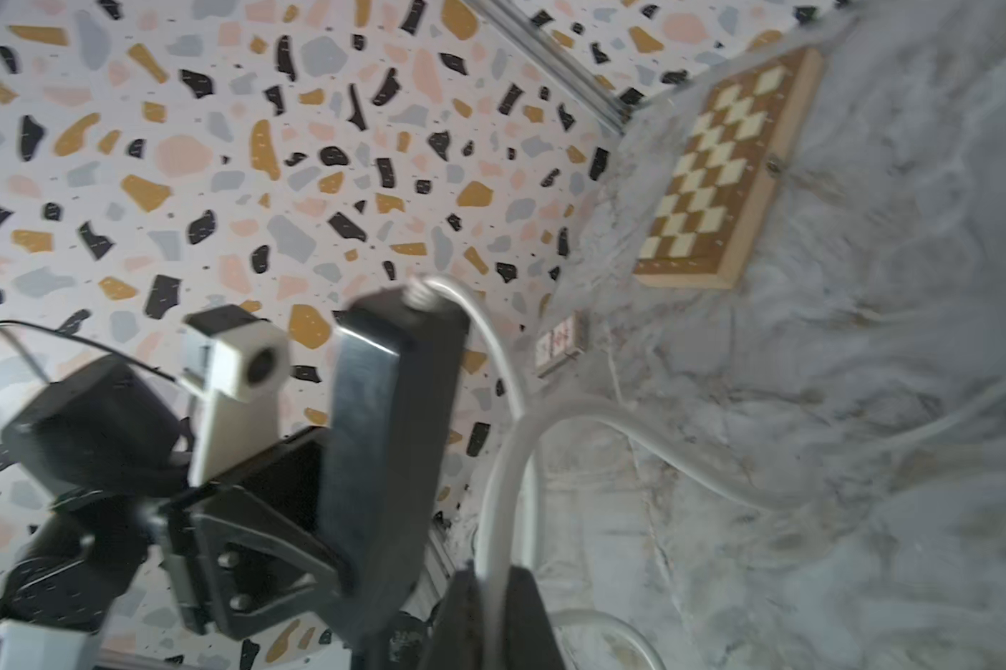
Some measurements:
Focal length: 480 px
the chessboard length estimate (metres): 0.243
